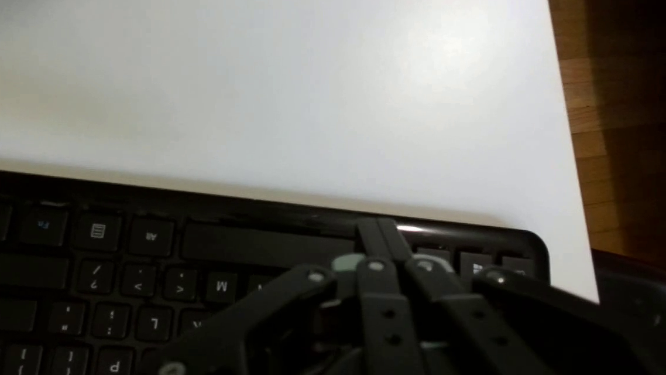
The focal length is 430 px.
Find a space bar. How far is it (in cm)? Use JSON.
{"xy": [268, 245], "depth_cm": 20.9}
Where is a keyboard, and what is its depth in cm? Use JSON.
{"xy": [10, 272], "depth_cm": 19.0}
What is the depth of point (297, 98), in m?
0.24
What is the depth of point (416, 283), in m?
0.12
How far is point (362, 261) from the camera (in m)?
0.13
